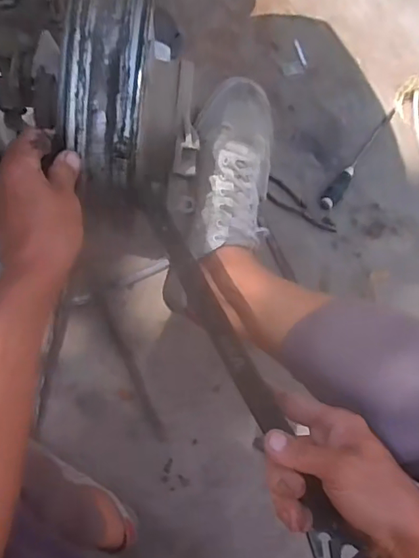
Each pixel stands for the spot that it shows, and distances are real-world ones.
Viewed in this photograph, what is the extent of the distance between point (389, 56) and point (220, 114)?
724 mm

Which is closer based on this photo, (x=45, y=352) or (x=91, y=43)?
(x=91, y=43)

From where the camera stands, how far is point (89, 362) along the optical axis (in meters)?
0.812

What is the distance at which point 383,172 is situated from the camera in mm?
1009

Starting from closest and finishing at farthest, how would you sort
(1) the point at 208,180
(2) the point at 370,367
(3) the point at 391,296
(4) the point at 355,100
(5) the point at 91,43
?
1. (2) the point at 370,367
2. (5) the point at 91,43
3. (1) the point at 208,180
4. (3) the point at 391,296
5. (4) the point at 355,100

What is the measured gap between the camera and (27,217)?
0.408 metres

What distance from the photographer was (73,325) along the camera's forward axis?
0.826 meters

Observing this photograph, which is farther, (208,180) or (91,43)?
(208,180)

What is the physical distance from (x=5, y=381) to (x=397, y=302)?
2.539 ft

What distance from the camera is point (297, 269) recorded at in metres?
0.934

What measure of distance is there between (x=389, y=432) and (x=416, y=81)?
87.2cm

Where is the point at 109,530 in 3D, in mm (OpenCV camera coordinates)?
(-140, 348, 641)

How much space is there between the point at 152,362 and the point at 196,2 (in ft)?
2.451

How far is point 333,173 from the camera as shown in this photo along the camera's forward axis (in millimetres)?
996

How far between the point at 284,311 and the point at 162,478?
1.355ft

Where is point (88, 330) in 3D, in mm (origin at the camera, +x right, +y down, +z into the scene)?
(-200, 89, 826)

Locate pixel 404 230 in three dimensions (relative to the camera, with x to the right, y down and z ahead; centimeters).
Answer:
(37.2, -8.7, 97.2)

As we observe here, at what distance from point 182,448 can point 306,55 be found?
2.655 feet

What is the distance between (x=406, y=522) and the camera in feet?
1.015

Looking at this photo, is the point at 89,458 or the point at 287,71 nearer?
the point at 89,458

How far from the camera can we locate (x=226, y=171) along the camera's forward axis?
1.827ft

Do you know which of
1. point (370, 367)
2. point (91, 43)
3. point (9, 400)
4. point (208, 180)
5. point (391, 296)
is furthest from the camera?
point (391, 296)

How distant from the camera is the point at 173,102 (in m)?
0.540
